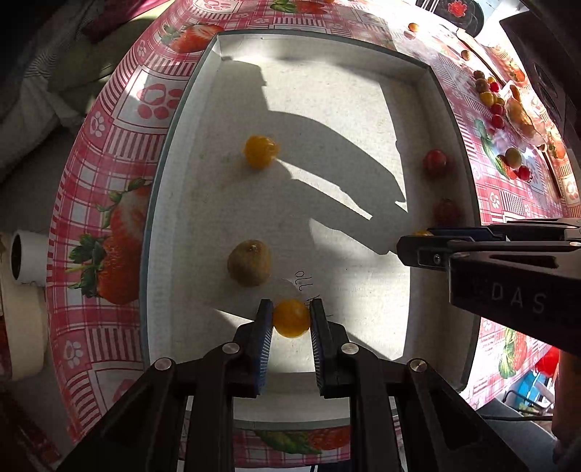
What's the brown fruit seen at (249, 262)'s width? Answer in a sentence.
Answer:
My estimate is 2.4 cm.
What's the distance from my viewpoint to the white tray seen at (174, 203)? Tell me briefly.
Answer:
Roughly 13.0 cm.
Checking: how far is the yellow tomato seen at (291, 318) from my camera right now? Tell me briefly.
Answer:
Around 11.5 cm.
